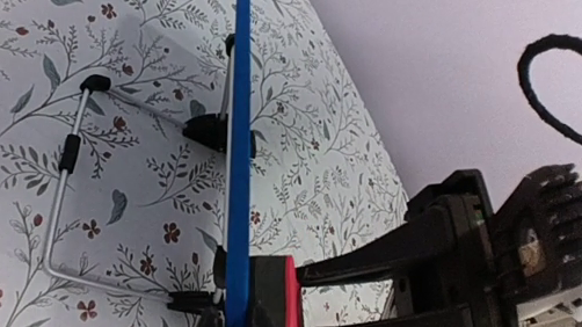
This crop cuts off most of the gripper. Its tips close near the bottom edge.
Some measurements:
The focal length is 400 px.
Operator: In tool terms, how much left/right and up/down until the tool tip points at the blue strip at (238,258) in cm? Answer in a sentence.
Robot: Adjust 0.1 centimetres to the right and 1.5 centimetres up.
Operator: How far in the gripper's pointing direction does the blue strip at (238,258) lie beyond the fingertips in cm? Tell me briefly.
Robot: About 0.9 centimetres, forward only.
